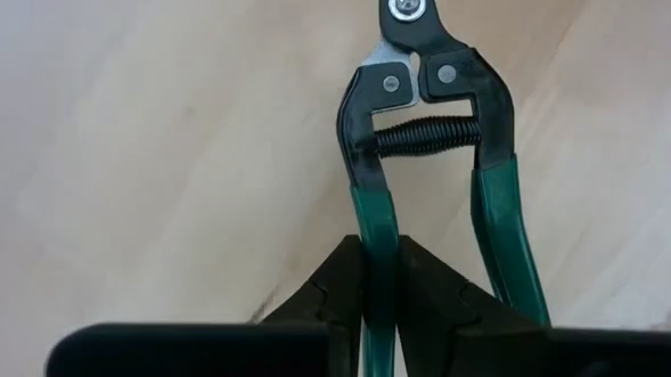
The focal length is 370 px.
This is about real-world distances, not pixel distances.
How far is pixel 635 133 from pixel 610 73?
2.8 cm

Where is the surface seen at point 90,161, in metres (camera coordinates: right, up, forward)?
(-0.096, 0.011, 0.144)

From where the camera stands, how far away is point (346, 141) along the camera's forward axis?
0.097 m

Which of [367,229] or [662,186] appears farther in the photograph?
[662,186]

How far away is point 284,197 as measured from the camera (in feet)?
0.484

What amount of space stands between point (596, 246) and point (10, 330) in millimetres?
239

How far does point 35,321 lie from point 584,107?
0.782ft

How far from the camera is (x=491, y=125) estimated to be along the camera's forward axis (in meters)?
0.097

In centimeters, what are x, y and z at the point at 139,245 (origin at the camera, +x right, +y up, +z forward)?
(-7.7, -2.2, 14.5)

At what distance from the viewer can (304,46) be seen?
14.8 centimetres

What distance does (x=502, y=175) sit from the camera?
97 millimetres

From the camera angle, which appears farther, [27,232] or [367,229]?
[27,232]

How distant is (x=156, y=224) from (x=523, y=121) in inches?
6.10

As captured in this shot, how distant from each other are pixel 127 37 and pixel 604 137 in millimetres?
200

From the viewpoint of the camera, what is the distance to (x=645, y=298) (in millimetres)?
155

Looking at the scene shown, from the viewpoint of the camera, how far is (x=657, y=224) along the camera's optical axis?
155mm

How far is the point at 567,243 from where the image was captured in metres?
0.153

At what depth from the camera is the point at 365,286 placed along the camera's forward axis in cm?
9.0

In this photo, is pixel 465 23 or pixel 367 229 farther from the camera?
pixel 465 23

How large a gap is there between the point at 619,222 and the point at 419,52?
125mm

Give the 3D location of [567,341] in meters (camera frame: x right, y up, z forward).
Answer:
(0.022, -0.014, 0.034)
